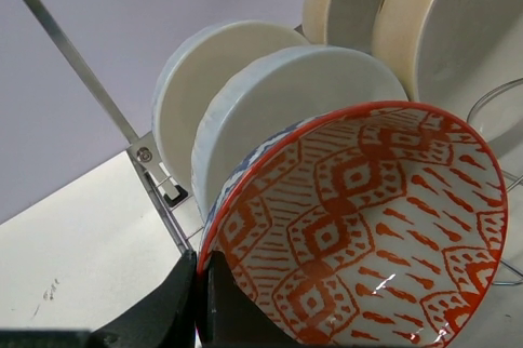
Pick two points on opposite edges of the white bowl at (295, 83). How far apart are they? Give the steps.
Physical size ≈ 10.1 cm
Edge pixels: (192, 163), (369, 56)
Size in the image = √((369 - 192)² + (163 - 56)²) = 207 px
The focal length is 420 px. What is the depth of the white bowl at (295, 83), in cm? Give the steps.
Depth = focal length · physical size / size in the image = 420 · 10.1 / 207 = 20.5 cm
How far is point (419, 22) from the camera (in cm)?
20.8
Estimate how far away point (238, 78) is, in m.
0.207
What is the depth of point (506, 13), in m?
0.237
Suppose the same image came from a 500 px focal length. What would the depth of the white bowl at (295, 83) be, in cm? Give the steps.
Depth = focal length · physical size / size in the image = 500 · 10.1 / 207 = 24.4 cm
